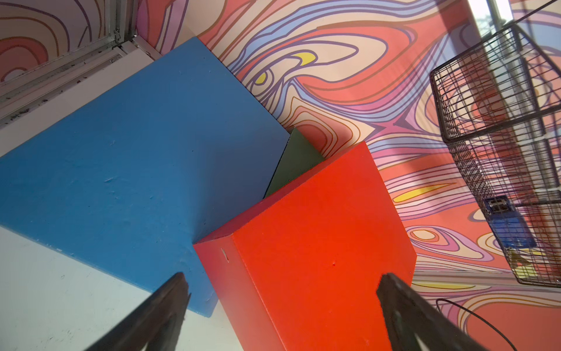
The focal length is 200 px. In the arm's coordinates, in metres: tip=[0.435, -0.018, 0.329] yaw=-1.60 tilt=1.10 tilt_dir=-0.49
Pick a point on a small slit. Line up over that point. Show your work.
Small slit: pixel (224, 254)
Going straight down, the gripper lands at: (170, 278)
Gap right in the image ≈ 0.021 m
Gap up in the image ≈ 0.020 m
Image right, in the arm's axes = (cos(yaw), sin(yaw)) = (cos(-1.60), sin(-1.60)) = (-0.029, -1.000)
Image up, in the arm's axes = (-sin(yaw), cos(yaw)) = (1.000, -0.029)
Move = gap right * image right + gap up * image up = 0.021 * (-0.029, -1.000) + 0.020 * (1.000, -0.029) = (0.019, -0.022) m
New position = tip + move = (0.435, -0.018) + (0.019, -0.022) = (0.454, -0.040) m
Length of the move = sqrt(0.019^2 + (-0.022)^2) = 0.029 m
Already lined up (within 0.02 m)? 0.029 >= 0.02, so no
